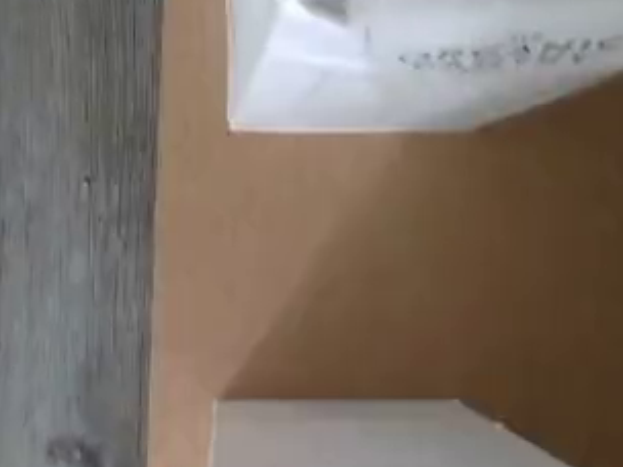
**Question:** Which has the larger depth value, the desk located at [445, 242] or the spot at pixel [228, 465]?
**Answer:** the desk located at [445, 242]

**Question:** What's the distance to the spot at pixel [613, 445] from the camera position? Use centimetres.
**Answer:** 33.3 cm

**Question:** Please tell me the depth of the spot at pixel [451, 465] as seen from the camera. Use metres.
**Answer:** 0.219 m

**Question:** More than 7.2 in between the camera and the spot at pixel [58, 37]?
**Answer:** yep

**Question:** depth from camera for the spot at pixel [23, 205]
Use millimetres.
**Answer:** 392 mm

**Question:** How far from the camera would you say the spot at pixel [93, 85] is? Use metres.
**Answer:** 0.396 m

